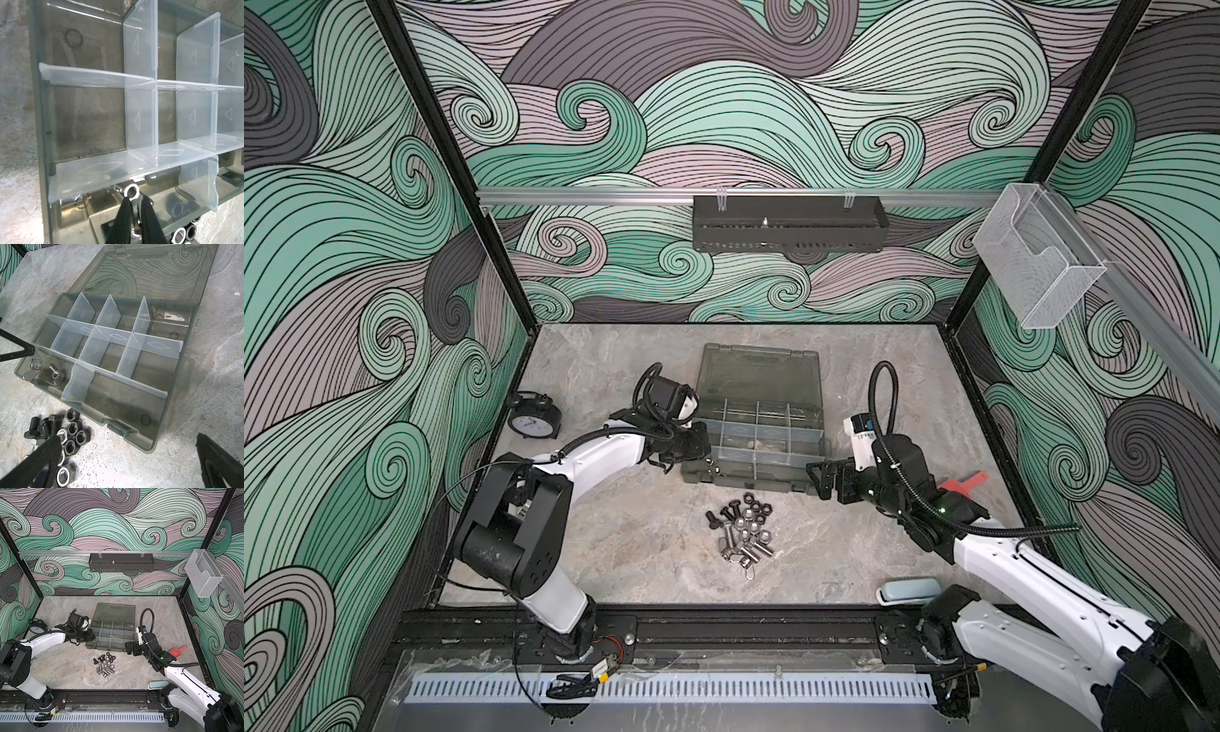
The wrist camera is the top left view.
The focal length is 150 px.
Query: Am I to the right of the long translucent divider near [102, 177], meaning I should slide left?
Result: Yes.
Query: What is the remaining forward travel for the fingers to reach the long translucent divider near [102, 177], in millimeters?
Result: 13 mm.
